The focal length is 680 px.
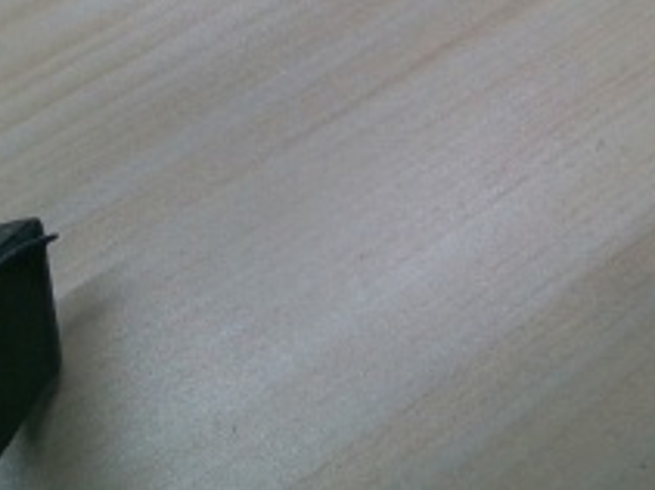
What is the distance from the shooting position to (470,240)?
10.8 centimetres

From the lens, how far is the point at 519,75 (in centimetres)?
12.0

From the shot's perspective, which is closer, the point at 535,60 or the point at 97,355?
the point at 97,355

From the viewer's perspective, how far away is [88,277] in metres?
0.105

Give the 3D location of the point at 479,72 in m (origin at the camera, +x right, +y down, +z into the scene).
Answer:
(0.027, -0.031, 0.121)

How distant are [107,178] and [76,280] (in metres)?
0.018

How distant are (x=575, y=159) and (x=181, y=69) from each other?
7.1 cm

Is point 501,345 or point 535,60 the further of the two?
point 535,60

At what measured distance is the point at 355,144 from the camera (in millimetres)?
115

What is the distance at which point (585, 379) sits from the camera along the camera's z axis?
0.327ft

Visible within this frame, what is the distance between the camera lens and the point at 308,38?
123 millimetres

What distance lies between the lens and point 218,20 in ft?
0.408

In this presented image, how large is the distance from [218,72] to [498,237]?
5.7 cm

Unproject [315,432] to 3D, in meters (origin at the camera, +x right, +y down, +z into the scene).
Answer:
(-0.002, 0.026, 0.096)

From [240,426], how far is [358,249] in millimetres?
32

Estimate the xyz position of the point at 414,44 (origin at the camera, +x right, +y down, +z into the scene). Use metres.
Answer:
(0.016, -0.037, 0.123)

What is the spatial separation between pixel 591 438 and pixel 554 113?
0.054 m

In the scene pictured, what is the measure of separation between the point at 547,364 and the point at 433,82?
0.052 meters

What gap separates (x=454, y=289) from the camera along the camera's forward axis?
4.12 inches

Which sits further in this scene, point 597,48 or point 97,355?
point 597,48

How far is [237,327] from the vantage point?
102 millimetres
